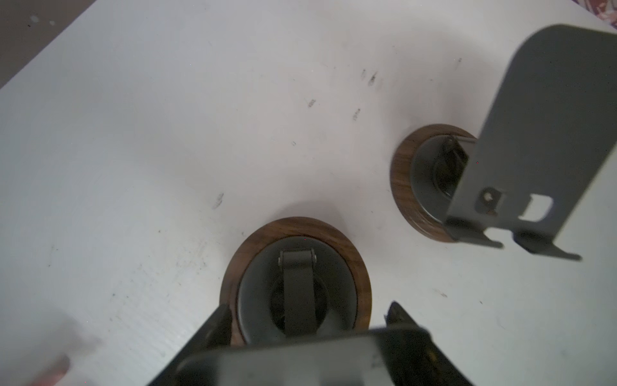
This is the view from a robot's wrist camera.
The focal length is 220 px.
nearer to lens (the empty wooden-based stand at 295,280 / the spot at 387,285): empty wooden-based stand at 295,280
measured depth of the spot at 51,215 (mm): 155
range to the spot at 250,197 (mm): 169
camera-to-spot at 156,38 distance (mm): 187
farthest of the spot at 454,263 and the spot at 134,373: spot at 454,263
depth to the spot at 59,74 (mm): 174
